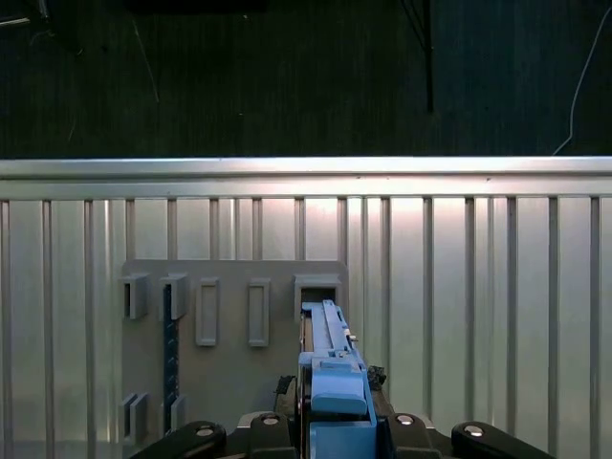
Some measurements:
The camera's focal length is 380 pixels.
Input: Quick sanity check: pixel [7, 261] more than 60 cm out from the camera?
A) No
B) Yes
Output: A
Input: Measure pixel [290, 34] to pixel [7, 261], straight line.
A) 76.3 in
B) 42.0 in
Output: B
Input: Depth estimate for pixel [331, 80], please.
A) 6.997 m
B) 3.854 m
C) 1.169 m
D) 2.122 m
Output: C
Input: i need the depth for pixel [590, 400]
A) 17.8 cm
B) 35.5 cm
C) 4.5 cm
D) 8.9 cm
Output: B
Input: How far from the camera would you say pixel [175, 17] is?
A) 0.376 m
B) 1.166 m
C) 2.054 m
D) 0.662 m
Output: B
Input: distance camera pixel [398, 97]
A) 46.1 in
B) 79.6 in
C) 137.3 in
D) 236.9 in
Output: A
